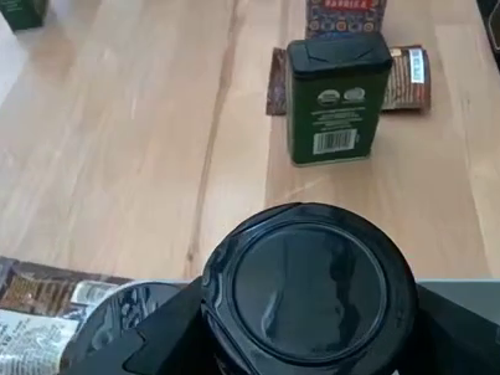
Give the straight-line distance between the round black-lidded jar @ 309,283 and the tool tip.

Measured at the fingertips, my distance to the round black-lidded jar @ 309,283 is 2.9 centimeters.

